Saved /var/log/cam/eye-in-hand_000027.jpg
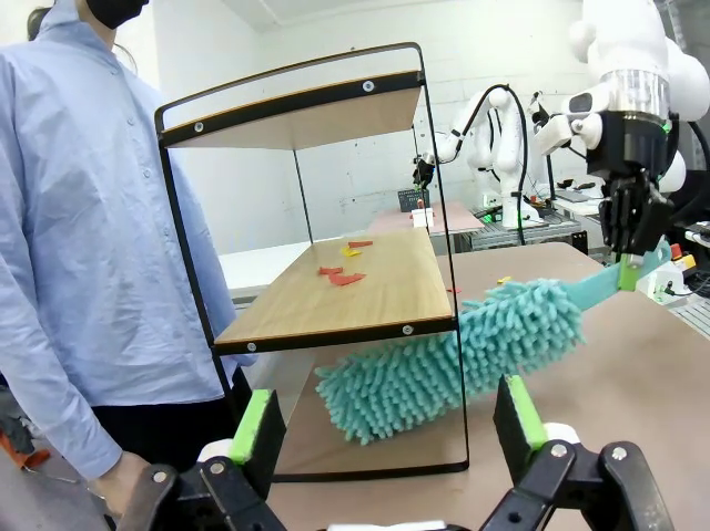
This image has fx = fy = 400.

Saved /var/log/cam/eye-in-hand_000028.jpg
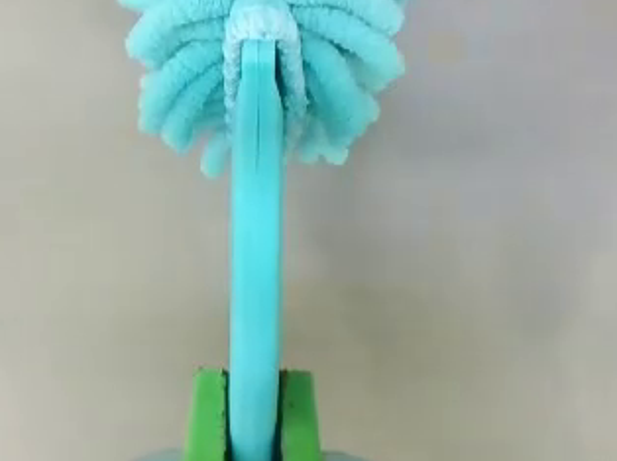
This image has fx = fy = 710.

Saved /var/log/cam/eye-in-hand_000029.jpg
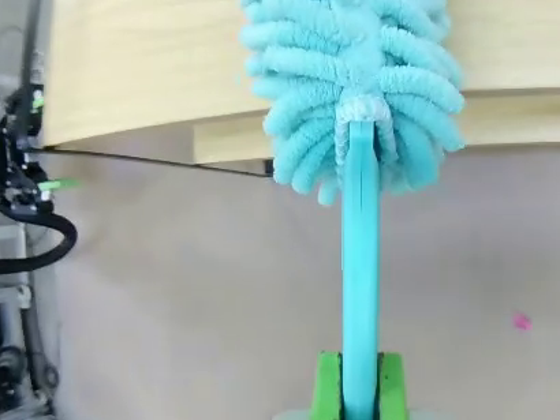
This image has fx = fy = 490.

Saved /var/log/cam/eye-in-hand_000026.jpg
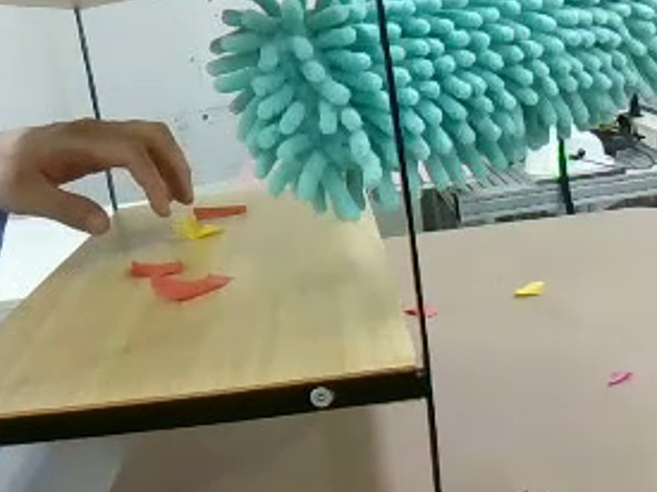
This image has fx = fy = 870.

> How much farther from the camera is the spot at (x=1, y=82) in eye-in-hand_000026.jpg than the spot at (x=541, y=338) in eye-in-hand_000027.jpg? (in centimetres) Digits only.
249.1
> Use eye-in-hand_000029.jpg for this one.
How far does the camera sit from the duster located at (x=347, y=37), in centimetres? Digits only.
12.5
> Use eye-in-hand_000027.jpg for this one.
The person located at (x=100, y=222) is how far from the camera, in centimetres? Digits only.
40.0
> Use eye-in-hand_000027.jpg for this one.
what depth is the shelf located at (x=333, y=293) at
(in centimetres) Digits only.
39.8
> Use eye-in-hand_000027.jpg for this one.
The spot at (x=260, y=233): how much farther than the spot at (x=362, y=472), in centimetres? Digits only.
252.8
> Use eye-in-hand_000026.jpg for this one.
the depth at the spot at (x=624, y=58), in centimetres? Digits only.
39.2
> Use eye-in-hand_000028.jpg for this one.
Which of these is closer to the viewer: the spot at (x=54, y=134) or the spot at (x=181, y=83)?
spot at (x=181, y=83)
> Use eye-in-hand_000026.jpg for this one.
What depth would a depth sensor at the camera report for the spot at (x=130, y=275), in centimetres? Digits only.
46.8
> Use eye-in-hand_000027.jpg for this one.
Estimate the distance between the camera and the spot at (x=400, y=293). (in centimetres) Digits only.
36.0
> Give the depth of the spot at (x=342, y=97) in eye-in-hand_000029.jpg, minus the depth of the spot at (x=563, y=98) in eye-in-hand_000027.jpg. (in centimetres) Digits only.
-309.7
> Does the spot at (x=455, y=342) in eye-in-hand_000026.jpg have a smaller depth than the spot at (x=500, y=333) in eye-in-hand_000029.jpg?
no
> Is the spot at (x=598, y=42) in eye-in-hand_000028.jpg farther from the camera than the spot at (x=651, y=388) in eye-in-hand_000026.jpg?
no
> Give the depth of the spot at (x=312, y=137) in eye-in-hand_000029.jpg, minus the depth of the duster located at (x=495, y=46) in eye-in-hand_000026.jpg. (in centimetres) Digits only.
-22.5
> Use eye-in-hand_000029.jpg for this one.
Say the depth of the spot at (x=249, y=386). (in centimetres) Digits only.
62.8
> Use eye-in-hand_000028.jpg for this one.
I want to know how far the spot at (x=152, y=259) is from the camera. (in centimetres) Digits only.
29.0
